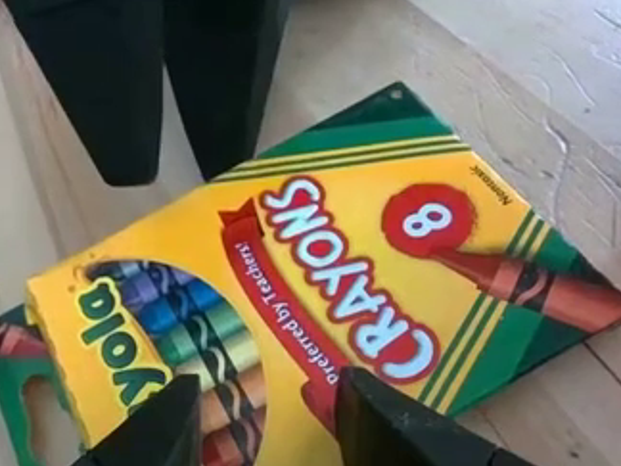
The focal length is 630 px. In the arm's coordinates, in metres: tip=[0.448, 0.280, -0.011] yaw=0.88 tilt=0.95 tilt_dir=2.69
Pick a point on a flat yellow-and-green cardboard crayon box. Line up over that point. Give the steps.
Flat yellow-and-green cardboard crayon box: pixel (342, 288)
Going straight down, the gripper lands at: (285, 412)
Offset right in the image ≈ 0.012 m
Offset up in the image ≈ 0.024 m
Image right, in the arm's axes = (cos(yaw), sin(yaw)) = (cos(0.88), sin(0.88)) = (0.637, 0.771)
Image up, in the arm's axes = (-sin(yaw), cos(yaw)) = (-0.771, 0.637)
Move = offset right × image right + offset up × image up = 0.012 × (0.637, 0.771) + 0.024 × (-0.771, 0.637) = (-0.011, 0.025) m
New position = tip + move = (0.448, 0.280) + (-0.011, 0.025) = (0.437, 0.305) m
Length of the move = √((-0.011)² + 0.025²) = 0.027 m
Already lined up (within 0.02 m)? 0.027 ≥ 0.02, so no
